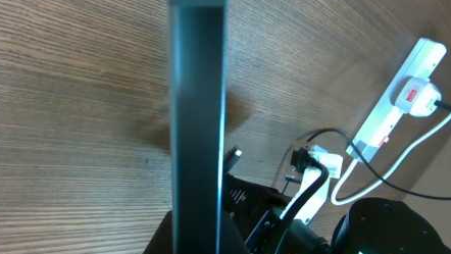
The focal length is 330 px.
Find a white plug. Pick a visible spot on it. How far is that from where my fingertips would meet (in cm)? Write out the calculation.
Where the fingertips would meet: at (196, 228), depth ~ 9.5 cm
White plug: at (415, 99), depth ~ 45.7 cm
Forward = object depth - fingertip depth = 45.7 - 9.5 = 36.2 cm
Right of the fingertips ~ 30.2 cm
Down from the fingertips ~ -5.0 cm
Distance = sqrt(forward**2 + right**2 + down**2) = sqrt(36.2**2 + 30.2**2 + (-5.0)**2) = 47.4 cm
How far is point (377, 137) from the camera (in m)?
0.514
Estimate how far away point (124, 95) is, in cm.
27.7
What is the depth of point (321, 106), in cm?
43.3
